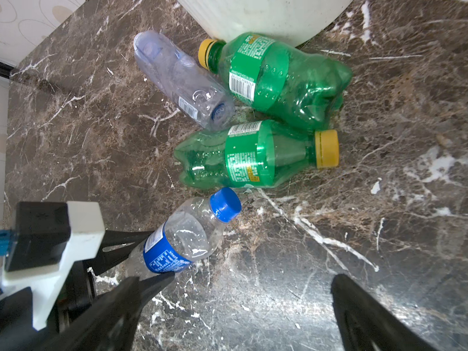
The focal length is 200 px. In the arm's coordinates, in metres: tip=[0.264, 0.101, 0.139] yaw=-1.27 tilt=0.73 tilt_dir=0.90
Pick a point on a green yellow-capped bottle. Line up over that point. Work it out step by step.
Green yellow-capped bottle: at (292, 84)
Spot straight below the gripper: (289, 237)
Offset right in the image: about 0.018 m
Offset up in the image: about 0.126 m
Image right, in the arm's axes = (cos(yaw), sin(yaw)) = (cos(-1.27), sin(-1.27)) = (0.296, -0.955)
Image up, in the arm's axes = (-sin(yaw), cos(yaw)) = (0.955, 0.296)
Move = offset right * image right + offset up * image up = 0.018 * (0.296, -0.955) + 0.126 * (0.955, 0.296) = (0.126, 0.020) m
New position = tip + move = (0.264, 0.101) + (0.126, 0.020) = (0.390, 0.121) m
Distance to move = sqrt(0.126^2 + 0.020^2) = 0.128 m
Lined up before the move (within 0.02 m)? 0.128 >= 0.02, so no
